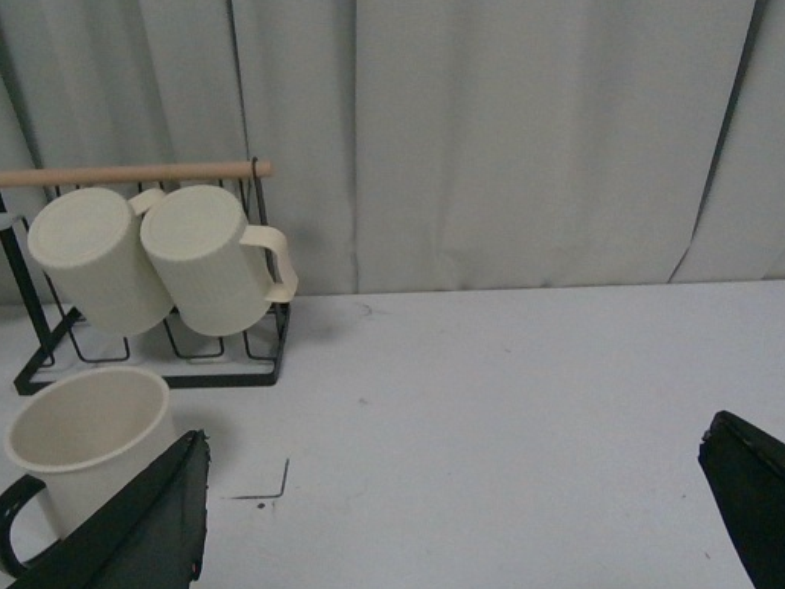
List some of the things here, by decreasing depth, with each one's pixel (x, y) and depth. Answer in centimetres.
white mug: [200, 241], 42.6 cm
white mug: [86, 240], 42.6 cm
white mug: [86, 435], 41.4 cm

